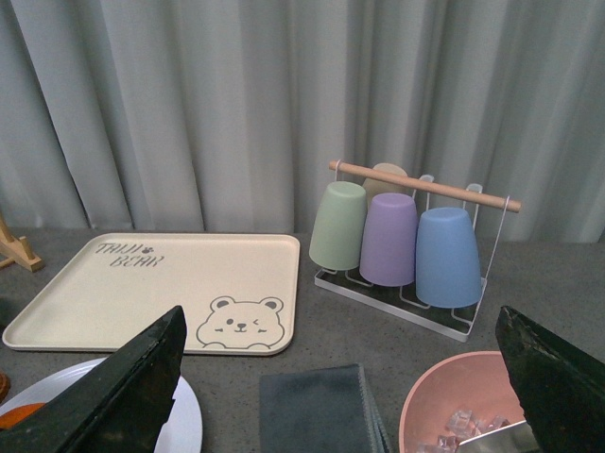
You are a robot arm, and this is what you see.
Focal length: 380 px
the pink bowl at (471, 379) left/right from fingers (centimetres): right by 14.5
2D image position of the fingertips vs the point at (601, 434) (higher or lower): higher
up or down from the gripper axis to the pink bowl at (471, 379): down
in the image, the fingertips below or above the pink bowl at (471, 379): above
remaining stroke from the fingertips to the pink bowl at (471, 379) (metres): 0.151
